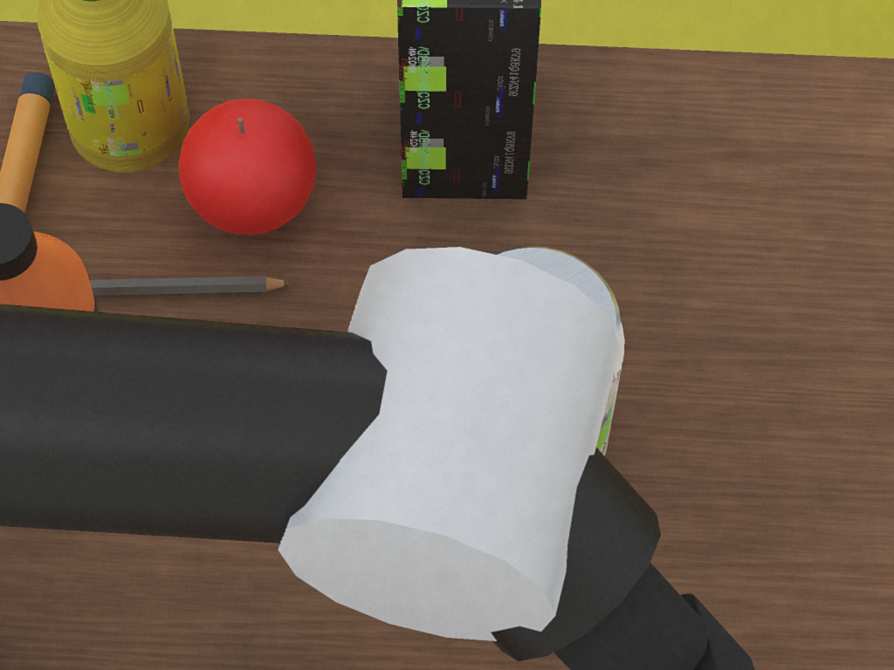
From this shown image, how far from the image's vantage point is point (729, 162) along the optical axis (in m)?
1.009

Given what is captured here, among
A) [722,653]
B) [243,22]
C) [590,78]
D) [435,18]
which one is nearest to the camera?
[722,653]

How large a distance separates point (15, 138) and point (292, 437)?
16.57 inches

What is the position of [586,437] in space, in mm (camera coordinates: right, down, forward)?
(48, 35, 665)

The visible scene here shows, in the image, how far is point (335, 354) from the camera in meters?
0.651

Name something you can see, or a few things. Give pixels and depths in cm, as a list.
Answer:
- box (467, 96): 91.8 cm

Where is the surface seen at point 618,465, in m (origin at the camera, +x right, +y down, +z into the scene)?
(0.082, 0.062, 0.927)

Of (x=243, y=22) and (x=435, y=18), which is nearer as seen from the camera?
(x=435, y=18)

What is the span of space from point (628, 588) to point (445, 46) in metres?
0.315

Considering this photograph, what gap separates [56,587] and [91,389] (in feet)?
0.973

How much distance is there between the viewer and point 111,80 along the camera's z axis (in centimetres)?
93.4

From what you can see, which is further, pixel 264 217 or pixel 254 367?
pixel 264 217

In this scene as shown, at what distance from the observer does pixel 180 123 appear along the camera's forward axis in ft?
3.279

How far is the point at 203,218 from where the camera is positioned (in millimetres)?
964

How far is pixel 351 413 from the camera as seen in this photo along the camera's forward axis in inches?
25.12

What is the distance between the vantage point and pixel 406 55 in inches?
35.04

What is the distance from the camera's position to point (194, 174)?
37.22 inches

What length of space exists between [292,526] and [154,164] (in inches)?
16.02
